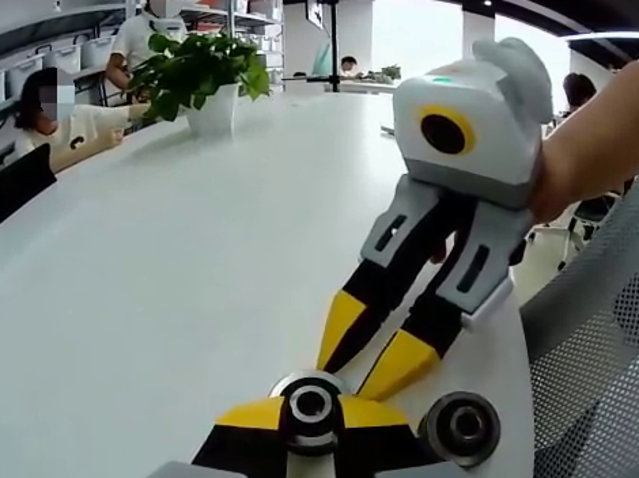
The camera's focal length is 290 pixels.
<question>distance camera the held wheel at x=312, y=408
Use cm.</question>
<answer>11.9 cm.</answer>
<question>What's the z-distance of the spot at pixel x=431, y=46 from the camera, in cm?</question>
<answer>Looks like 379.8 cm.</answer>
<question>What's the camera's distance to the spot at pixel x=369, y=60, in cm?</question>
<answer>Estimated at 422.2 cm.</answer>
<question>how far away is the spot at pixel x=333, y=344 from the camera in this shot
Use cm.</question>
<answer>Maybe 14.5 cm.</answer>
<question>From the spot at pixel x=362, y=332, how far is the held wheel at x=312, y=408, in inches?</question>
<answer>That's roughly 2.0 in.</answer>
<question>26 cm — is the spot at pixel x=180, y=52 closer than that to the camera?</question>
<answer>No.</answer>
